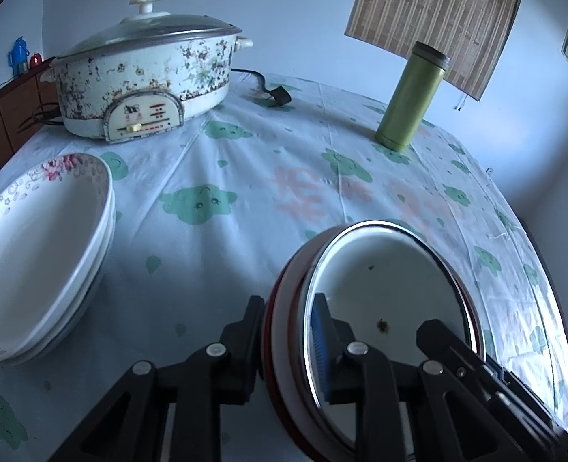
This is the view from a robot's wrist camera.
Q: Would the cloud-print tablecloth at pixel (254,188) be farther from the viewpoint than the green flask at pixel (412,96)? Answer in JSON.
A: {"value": false}
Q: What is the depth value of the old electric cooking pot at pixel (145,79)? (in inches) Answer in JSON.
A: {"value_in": 7.6}
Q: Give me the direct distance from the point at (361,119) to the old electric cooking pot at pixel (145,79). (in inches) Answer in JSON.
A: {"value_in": 14.4}
